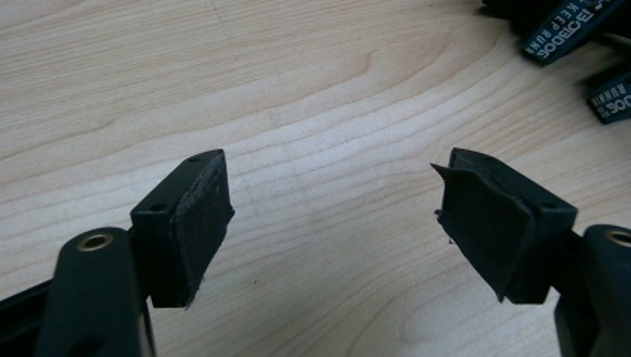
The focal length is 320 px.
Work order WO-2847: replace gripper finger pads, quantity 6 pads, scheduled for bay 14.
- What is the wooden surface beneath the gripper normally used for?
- Supporting objects or work
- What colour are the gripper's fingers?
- The gripper's fingers are black.
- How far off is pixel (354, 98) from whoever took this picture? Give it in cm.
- 16.2 centimetres.
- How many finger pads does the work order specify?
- 6 pads
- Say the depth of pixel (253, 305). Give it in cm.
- 11.7 centimetres.
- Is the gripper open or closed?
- The gripper is open.
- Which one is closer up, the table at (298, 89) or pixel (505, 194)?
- Pixel (505, 194).
